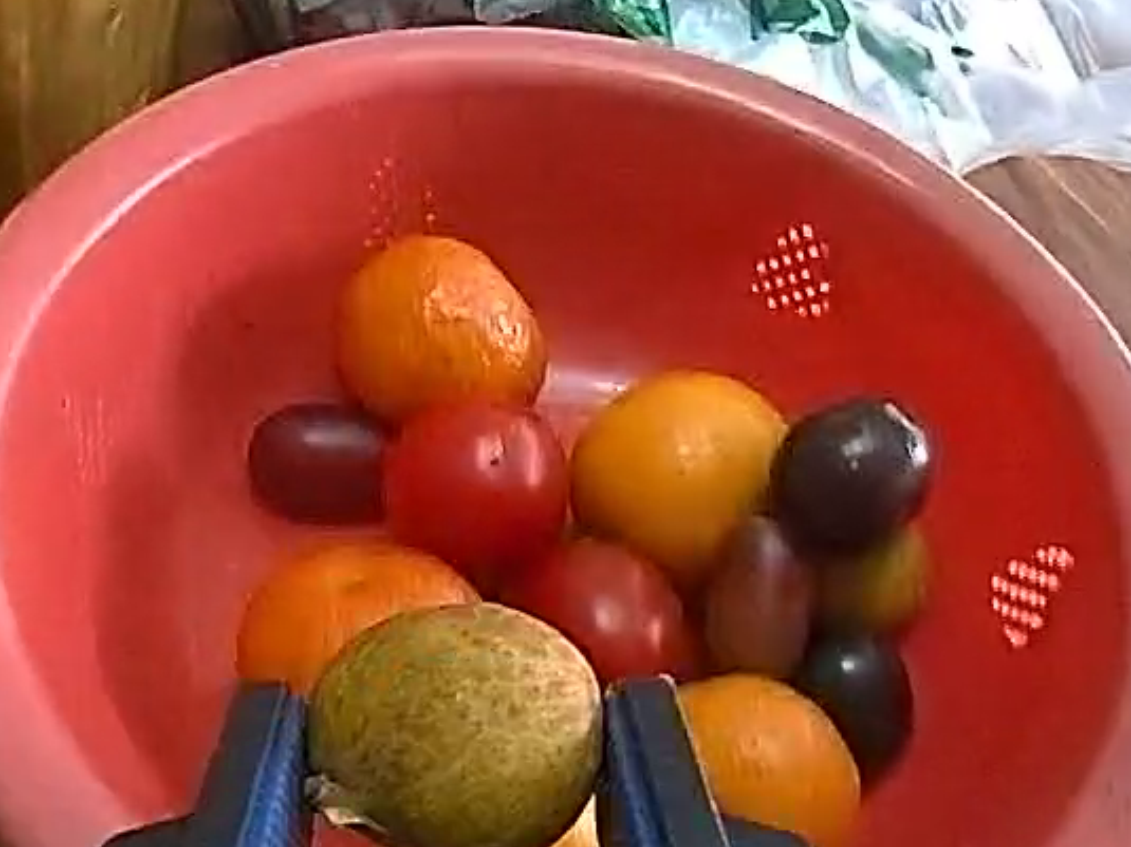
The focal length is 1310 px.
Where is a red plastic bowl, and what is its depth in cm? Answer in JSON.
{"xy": [85, 539], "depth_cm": 19.8}
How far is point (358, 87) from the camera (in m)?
0.24
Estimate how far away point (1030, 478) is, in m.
0.21
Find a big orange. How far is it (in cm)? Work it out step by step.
Position in the image: (320, 598)
Edges: (235, 660), (423, 554)
Apparent size = √((423 - 235)² + (660 - 554)²) = 216 px
Actual size ≈ 3.3 cm
Distance from the camera = focal length · actual size / apparent size = 1310 · 3.3 / 216 = 20.0 cm
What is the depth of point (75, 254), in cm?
20.1
